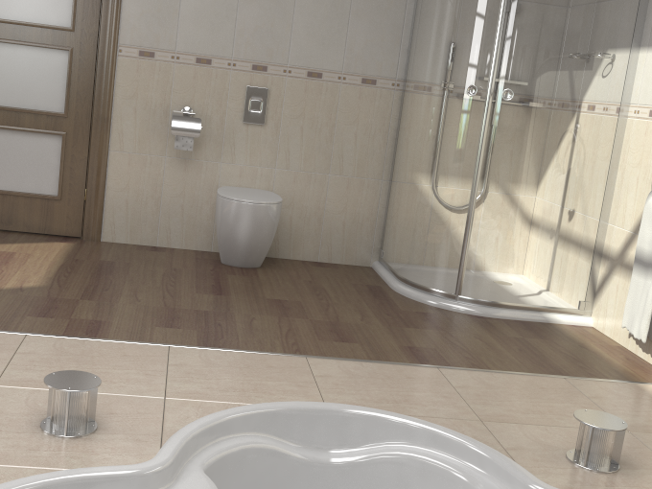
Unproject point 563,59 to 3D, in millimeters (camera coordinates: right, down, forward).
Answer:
(1082, -844, 3915)

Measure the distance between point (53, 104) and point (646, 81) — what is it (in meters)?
2.96

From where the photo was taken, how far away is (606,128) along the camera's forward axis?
13.2 feet

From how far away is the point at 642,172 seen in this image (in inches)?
151

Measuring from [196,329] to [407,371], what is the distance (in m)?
0.83

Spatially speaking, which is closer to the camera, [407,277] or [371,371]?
[371,371]

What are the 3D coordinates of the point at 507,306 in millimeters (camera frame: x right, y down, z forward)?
(865, 294, 4115)

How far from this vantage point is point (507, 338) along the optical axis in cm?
375

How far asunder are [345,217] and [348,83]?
2.43 feet

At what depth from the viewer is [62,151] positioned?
4.50m

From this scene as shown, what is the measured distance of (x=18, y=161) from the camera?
4494 millimetres

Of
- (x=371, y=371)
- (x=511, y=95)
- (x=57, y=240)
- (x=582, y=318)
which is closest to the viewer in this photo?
(x=371, y=371)

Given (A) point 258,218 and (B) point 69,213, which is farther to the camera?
(B) point 69,213

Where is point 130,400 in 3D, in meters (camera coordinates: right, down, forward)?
(-0.58, 0.46, 2.51)

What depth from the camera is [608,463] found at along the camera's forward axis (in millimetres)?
2500

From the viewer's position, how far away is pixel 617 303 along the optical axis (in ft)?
13.0

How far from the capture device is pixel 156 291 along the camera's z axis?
3758 millimetres

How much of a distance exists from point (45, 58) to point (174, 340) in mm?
2084

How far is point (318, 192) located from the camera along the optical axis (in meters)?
4.75

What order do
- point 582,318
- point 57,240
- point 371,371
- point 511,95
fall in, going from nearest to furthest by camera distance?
point 371,371 → point 511,95 → point 582,318 → point 57,240

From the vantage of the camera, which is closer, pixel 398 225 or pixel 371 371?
pixel 371 371

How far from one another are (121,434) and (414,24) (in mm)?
3038

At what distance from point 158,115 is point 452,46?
1592 mm
